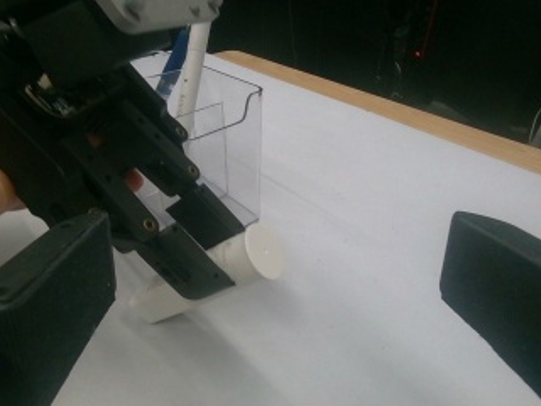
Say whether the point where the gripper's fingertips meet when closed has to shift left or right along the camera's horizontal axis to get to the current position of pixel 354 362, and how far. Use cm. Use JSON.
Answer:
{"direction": "right", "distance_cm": 4.4}

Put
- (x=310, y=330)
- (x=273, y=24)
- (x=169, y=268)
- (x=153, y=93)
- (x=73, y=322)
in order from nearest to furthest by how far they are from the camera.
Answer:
(x=73, y=322) < (x=169, y=268) < (x=153, y=93) < (x=310, y=330) < (x=273, y=24)

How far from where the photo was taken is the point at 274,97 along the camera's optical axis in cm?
48.2

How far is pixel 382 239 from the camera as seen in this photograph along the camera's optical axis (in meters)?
0.271

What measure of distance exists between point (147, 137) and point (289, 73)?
1.636 ft

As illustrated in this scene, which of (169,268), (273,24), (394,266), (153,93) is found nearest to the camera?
(169,268)

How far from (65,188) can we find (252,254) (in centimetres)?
8.0

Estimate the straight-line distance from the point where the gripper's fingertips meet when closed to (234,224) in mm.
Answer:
77

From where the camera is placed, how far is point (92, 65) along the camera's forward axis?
0.116m

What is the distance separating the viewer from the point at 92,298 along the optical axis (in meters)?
0.075

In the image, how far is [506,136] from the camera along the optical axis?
1.664 meters

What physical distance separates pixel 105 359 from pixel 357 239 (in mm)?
180

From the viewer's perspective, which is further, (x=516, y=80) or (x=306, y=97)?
(x=516, y=80)

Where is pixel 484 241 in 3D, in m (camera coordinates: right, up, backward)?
(0.043, -0.008, -0.079)

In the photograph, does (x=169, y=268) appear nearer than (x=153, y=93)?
Yes

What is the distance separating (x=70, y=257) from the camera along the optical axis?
67mm

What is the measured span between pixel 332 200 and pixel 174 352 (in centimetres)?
17.3

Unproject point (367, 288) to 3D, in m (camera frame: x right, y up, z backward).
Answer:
(0.060, -0.053, -0.234)

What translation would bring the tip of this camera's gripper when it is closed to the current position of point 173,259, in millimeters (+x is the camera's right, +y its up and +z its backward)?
(-40, -17, -39)

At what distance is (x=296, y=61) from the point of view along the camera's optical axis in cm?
155.0

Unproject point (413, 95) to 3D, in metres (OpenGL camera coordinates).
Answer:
(0.745, 0.566, -1.998)

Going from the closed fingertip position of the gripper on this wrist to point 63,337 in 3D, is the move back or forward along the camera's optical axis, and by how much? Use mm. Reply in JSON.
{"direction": "back", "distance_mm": 47}

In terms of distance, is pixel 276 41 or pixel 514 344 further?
pixel 276 41

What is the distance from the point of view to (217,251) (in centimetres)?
17.0

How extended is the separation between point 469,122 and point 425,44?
17.59 inches

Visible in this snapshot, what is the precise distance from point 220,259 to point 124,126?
76mm

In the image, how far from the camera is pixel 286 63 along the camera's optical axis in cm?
154.0
